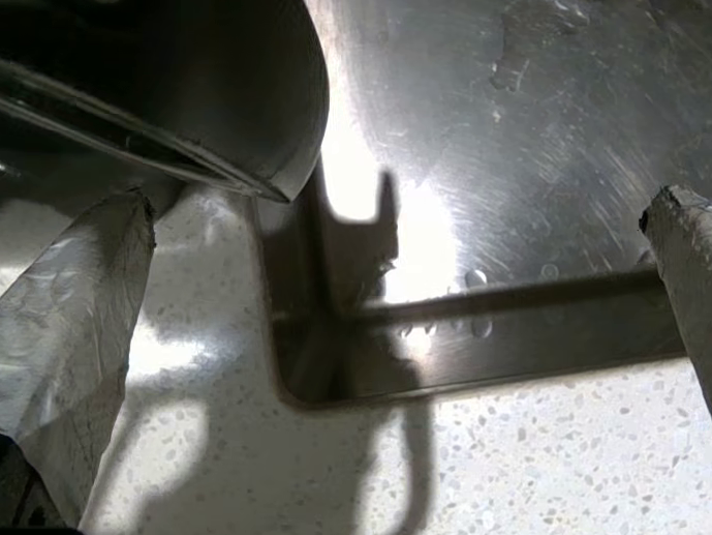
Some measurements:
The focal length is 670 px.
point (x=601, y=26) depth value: 47.8 centimeters
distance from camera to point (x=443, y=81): 47.1 centimeters
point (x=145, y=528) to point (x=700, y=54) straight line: 46.3 centimeters
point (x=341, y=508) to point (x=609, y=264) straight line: 30.3 centimeters
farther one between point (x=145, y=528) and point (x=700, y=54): point (x=700, y=54)
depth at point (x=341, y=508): 28.3 centimeters
